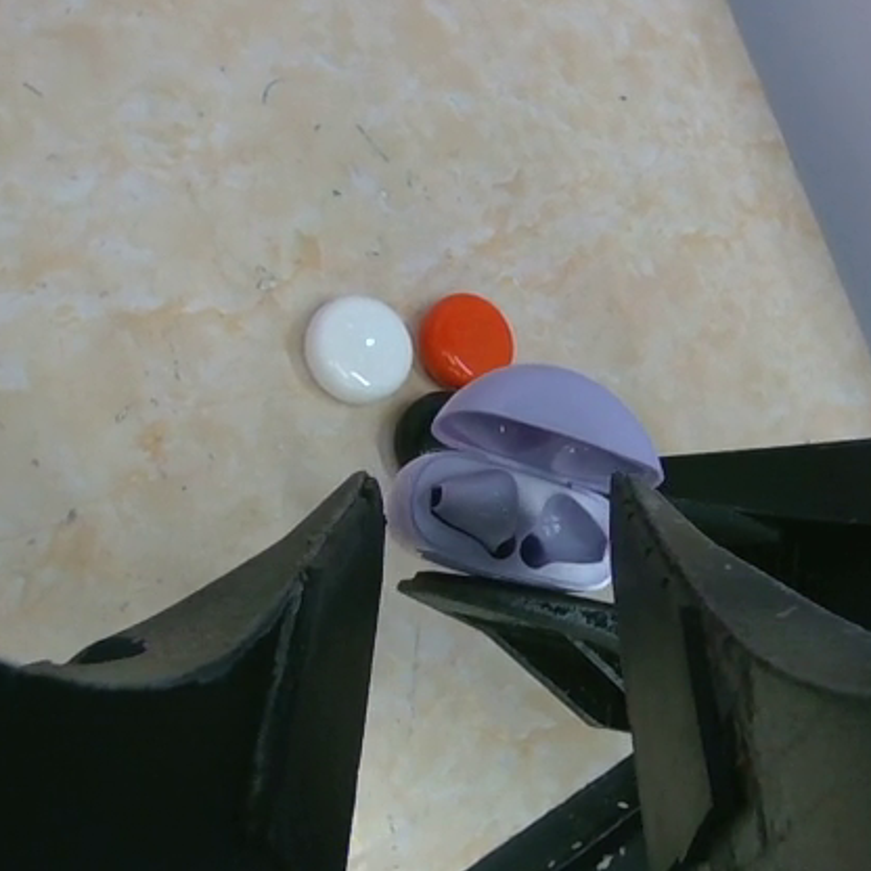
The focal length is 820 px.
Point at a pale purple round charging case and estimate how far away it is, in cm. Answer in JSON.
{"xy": [541, 426], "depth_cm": 14.8}
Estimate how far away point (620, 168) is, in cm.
51.8
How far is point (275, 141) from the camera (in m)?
0.39
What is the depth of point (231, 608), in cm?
8.8
